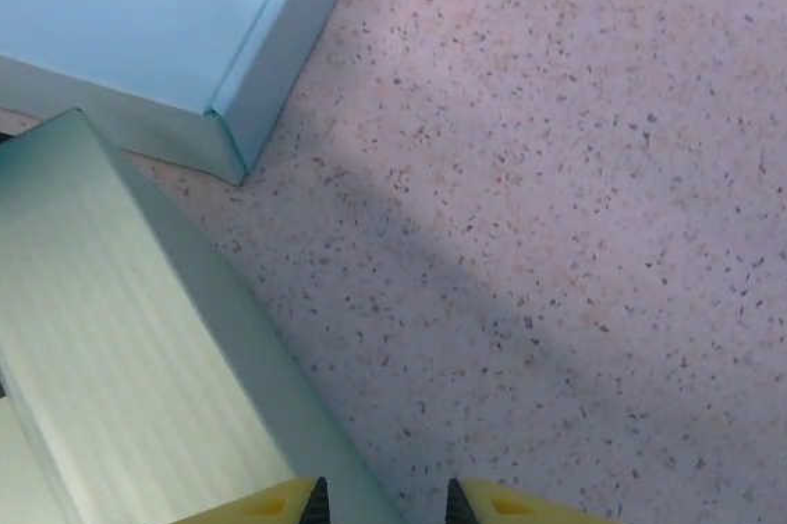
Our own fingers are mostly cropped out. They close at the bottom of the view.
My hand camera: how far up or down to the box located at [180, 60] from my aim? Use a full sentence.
To line the gripper up with the box located at [180, 60] in its own frame, it must move 2.5 inches up.
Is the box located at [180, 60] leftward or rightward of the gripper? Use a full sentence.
To center on the box located at [180, 60], the arm must translate left.
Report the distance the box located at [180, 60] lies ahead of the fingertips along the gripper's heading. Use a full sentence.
Moving straight along its axis, the tool tip reaches the level of the box located at [180, 60] after 6.0 inches.
